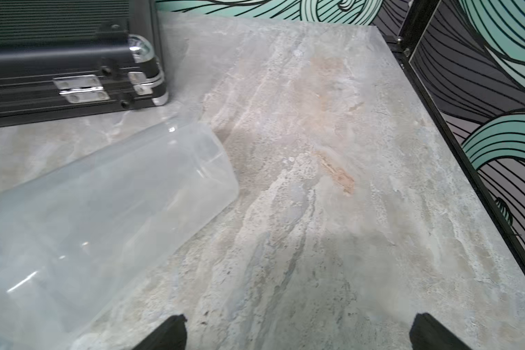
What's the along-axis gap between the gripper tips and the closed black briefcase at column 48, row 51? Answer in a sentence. Measured along the approach axis, the fingertips are short of the closed black briefcase at column 48, row 51 by 15.6 centimetres.
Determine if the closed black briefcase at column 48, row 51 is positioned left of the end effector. yes
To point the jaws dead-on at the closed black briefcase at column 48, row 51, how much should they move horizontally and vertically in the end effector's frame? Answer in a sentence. To line the gripper up with the closed black briefcase at column 48, row 51 in its own frame, it should move 20.5 centimetres to the left and 10.1 centimetres up.
